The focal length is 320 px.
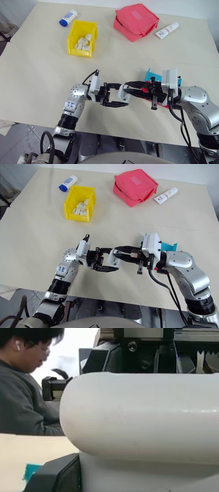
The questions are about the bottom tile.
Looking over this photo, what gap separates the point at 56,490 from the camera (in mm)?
75

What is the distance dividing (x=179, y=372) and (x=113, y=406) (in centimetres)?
8.6

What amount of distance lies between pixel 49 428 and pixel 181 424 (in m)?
0.901

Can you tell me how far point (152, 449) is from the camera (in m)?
0.077

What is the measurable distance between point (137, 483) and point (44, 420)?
92.7 centimetres

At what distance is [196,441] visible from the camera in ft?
0.242

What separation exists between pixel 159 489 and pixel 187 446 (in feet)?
0.054

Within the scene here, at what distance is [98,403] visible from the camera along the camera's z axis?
0.268ft

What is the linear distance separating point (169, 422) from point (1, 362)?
99.8 centimetres

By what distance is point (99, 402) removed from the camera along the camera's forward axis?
0.082 metres

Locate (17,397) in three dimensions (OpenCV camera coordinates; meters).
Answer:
(-0.256, -0.033, 0.932)

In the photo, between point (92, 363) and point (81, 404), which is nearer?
point (81, 404)

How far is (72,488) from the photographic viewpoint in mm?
87

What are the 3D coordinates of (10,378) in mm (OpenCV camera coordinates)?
(-279, -88, 950)

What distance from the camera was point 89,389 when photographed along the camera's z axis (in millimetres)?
85

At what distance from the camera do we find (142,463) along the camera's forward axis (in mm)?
84

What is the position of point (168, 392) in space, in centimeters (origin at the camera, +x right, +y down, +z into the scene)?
(1.5, -0.4, 7.8)

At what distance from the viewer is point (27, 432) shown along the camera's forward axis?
92.0 cm

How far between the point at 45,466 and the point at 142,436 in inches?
1.16
